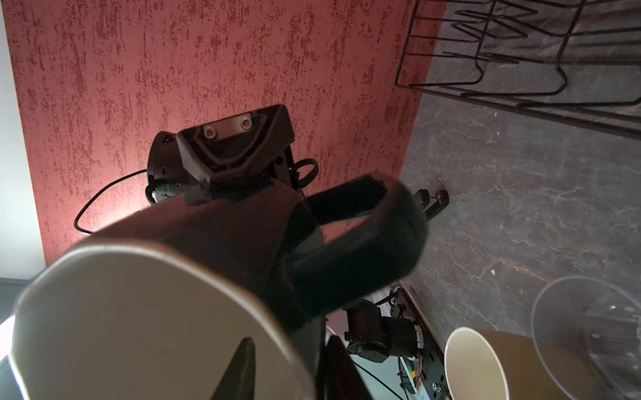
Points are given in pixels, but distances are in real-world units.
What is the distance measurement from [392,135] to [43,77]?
0.853 m

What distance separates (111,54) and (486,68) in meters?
0.751

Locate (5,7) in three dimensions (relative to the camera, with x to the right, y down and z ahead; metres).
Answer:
(-0.684, -0.391, 0.521)

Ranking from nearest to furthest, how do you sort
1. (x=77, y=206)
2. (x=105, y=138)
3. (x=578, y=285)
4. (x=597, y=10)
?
(x=578, y=285) → (x=597, y=10) → (x=105, y=138) → (x=77, y=206)

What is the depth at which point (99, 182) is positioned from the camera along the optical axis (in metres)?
0.684

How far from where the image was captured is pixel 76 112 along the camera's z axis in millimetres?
615

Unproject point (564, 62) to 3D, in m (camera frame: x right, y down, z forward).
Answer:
(0.266, -0.143, 0.345)

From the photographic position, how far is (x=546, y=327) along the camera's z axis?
0.262 m

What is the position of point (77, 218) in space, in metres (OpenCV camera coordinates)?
(-0.652, 0.046, 0.683)

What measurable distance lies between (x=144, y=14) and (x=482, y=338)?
2.585 feet

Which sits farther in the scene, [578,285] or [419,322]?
[419,322]

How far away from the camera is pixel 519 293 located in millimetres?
384

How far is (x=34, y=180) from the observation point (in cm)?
65.8

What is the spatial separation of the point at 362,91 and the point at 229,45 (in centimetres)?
32.9

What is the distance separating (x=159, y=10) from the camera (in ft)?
1.876

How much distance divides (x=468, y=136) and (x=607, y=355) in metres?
0.322

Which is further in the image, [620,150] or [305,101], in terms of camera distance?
[305,101]

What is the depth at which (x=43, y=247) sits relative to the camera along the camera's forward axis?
72.7cm

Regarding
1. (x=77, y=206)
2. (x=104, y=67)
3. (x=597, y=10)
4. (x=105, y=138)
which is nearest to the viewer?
(x=597, y=10)

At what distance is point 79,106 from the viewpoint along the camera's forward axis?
0.612 metres

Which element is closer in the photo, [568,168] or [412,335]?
[568,168]

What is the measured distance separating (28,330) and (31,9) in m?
0.830

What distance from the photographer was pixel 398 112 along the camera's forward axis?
732mm
